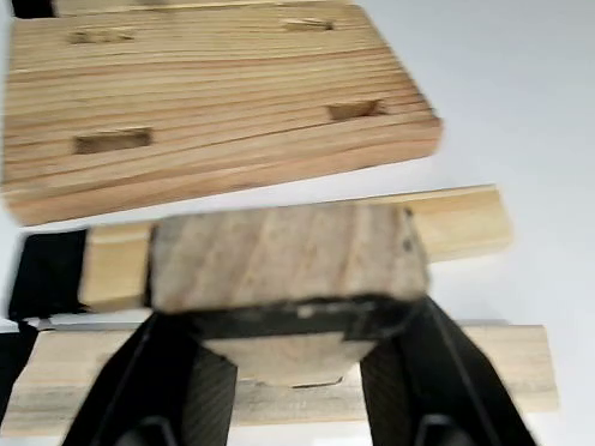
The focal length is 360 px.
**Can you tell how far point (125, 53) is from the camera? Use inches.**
8 inches

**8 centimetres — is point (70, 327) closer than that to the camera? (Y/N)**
N

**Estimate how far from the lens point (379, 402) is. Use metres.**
0.07 metres

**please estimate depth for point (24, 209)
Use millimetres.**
163 millimetres

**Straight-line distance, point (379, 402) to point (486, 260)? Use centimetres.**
13 centimetres

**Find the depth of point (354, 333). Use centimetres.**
7 centimetres

